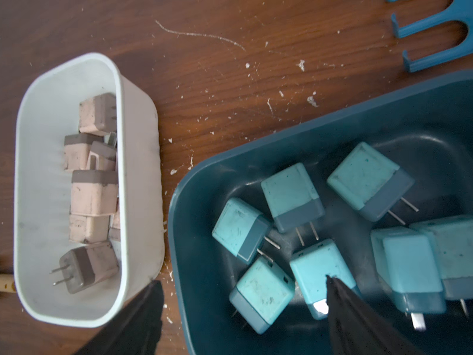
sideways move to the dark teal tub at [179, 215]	left by 0.05 m
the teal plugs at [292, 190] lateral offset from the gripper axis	right by 0.04 m
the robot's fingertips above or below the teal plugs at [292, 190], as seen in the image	below
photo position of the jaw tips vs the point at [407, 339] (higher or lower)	higher
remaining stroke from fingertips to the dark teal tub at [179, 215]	0.07 m
